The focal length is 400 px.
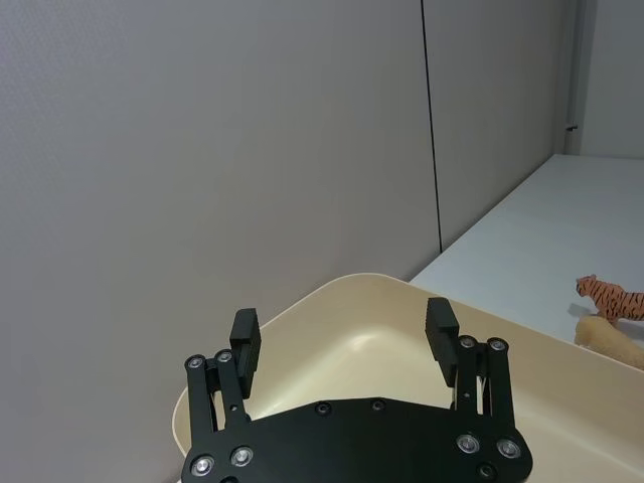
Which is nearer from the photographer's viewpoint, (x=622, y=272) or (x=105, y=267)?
(x=105, y=267)

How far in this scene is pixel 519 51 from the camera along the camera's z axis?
65.4 centimetres

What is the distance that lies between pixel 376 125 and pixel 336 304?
0.650 feet

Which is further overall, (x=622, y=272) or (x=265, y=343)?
(x=622, y=272)

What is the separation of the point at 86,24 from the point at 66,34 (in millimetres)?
13

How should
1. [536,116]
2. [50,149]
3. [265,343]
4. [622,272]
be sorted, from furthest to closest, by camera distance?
[536,116] → [622,272] → [265,343] → [50,149]

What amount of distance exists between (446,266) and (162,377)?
1.267 ft

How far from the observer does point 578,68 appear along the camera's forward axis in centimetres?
80.5

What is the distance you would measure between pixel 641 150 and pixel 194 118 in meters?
0.886

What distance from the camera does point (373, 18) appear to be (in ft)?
1.332

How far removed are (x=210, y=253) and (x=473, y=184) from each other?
1.548 ft

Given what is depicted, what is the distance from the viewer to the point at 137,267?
274 millimetres

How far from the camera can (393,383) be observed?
37.8 cm

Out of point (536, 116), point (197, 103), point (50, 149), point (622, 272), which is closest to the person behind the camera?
point (50, 149)

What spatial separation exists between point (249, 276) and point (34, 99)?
191mm

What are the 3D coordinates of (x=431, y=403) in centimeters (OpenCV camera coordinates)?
(10.0, 14.5, 35.8)

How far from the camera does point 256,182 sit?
333 mm

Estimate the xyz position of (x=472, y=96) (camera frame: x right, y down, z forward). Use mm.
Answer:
(220, -214, 573)

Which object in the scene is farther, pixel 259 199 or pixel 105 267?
pixel 259 199

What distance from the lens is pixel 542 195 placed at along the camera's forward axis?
71.4cm

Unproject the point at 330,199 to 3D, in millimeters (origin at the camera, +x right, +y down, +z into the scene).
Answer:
(10, -44, 398)

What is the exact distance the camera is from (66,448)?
0.265 meters

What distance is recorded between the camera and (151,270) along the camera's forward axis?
28.1 centimetres
